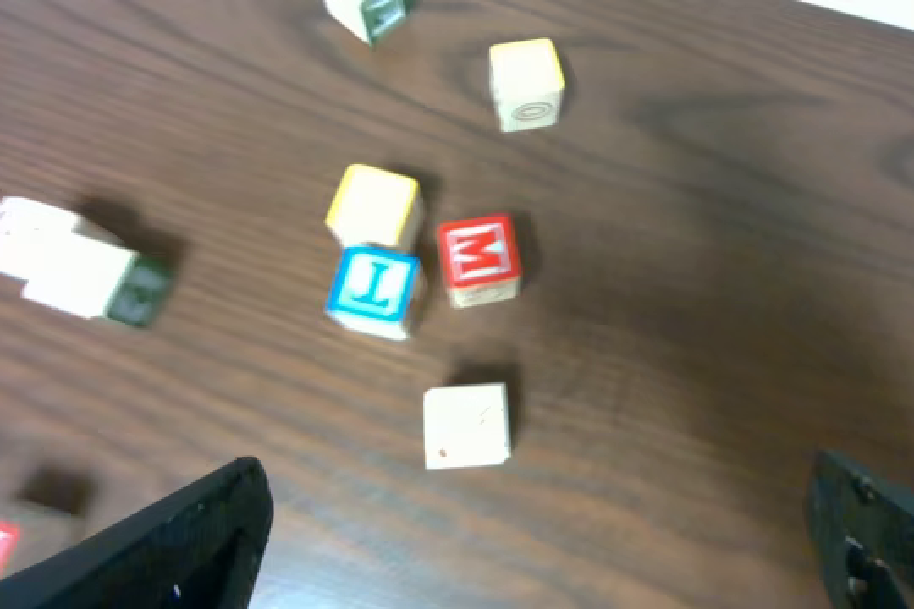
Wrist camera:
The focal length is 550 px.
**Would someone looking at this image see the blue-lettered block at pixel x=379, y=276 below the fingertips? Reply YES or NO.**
NO

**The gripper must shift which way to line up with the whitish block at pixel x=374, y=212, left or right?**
left

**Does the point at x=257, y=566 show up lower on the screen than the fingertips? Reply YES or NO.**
YES

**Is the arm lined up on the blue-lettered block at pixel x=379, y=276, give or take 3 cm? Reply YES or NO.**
NO

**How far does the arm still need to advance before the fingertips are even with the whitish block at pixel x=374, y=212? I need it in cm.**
about 16 cm

